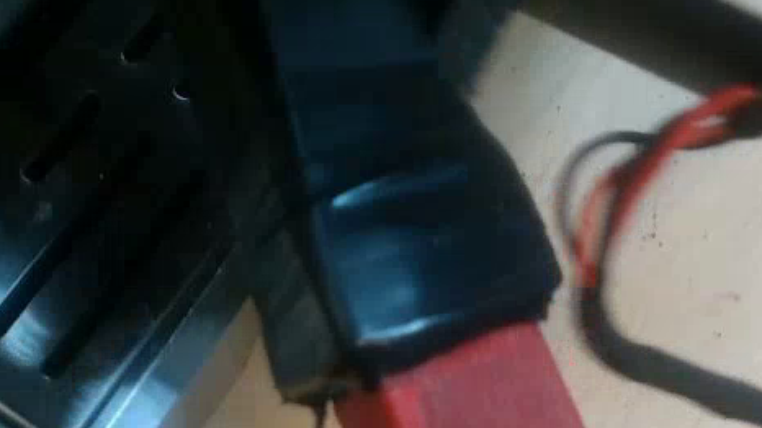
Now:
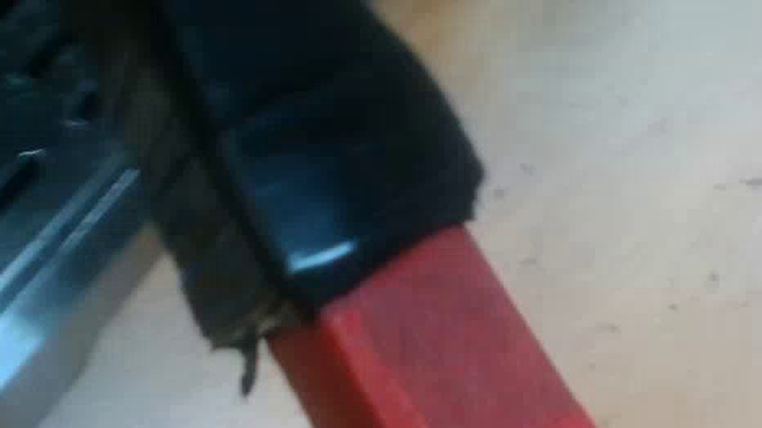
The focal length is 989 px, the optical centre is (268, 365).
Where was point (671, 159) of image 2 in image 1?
out of view
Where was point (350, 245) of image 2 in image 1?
moved
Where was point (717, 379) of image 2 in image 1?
out of view
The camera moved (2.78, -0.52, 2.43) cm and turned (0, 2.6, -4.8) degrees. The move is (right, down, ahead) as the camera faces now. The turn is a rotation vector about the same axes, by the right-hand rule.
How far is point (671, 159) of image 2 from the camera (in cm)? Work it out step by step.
In image 1: out of view, so can't triangulate
Depth by eye ≈ 35.0 cm
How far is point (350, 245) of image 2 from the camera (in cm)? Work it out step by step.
In image 1: it moved, so can't triangulate
Depth by eye ≈ 7.5 cm
